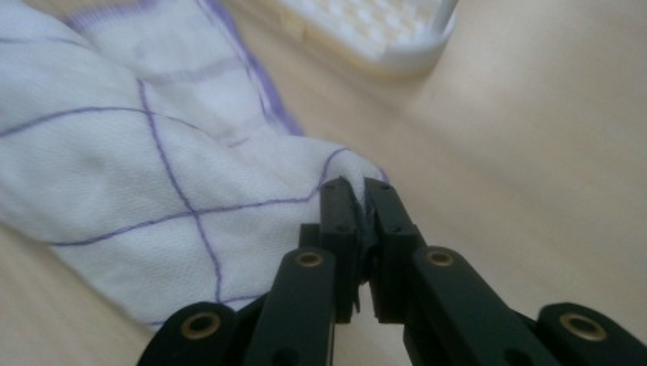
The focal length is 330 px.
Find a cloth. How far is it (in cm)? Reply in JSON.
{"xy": [165, 171], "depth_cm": 12.2}
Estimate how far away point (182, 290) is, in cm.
10.8
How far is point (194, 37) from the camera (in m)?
0.185
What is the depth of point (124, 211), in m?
0.117
